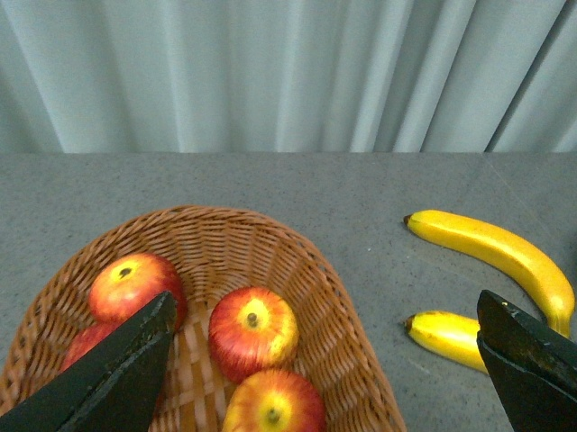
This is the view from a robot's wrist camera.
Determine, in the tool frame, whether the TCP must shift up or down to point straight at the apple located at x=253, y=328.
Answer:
Move the gripper down.
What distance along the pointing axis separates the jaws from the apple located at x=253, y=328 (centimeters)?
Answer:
Estimated 10.5 cm.
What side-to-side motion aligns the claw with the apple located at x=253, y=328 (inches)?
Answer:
Best guess: 1.3 in left.
